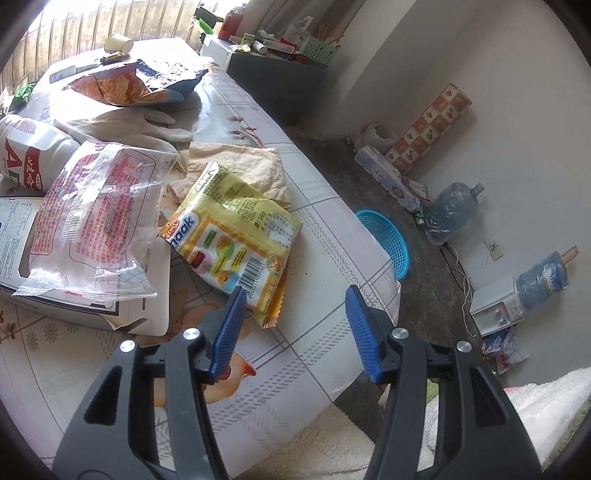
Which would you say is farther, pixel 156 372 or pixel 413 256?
pixel 413 256

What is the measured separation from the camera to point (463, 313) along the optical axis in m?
1.09

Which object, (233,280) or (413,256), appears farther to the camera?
(413,256)

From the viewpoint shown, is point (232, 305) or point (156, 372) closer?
point (156, 372)

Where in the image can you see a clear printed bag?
[92,222]

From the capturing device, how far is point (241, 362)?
0.431 feet

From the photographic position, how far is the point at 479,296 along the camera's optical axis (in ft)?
3.86

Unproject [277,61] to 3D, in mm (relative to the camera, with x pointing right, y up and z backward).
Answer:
(-85, 743, -759)

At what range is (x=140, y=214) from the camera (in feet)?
0.38

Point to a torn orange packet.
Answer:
(122,83)

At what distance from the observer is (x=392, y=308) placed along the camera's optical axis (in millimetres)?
211

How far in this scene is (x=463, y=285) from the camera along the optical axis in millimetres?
1238

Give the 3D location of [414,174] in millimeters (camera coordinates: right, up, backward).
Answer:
(840, 439, -1438)

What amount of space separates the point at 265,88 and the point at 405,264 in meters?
0.94

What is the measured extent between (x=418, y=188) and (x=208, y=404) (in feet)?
4.99

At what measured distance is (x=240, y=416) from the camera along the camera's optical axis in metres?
0.11

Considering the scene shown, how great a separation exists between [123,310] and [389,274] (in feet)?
0.80

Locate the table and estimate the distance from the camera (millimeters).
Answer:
[325,236], 219 millimeters

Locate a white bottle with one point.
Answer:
[30,151]

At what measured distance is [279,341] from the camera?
15.0 centimetres

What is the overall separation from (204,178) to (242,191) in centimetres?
3.2
